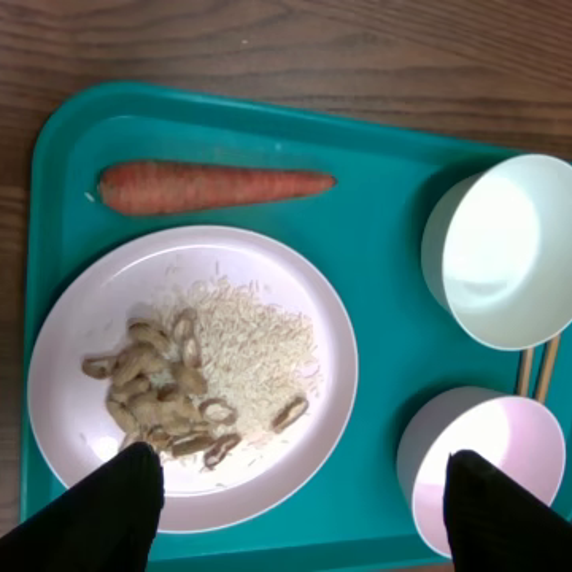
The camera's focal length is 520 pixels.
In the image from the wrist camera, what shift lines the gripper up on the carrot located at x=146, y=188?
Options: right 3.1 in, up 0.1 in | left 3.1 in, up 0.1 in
left 3.1 in, up 0.1 in
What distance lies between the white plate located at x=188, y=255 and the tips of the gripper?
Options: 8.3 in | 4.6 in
8.3 in
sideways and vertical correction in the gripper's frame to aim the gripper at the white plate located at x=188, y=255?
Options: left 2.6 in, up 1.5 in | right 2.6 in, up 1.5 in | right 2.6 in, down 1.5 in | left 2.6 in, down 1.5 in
left 2.6 in, down 1.5 in
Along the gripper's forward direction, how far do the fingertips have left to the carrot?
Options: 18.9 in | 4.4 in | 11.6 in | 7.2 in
7.2 in
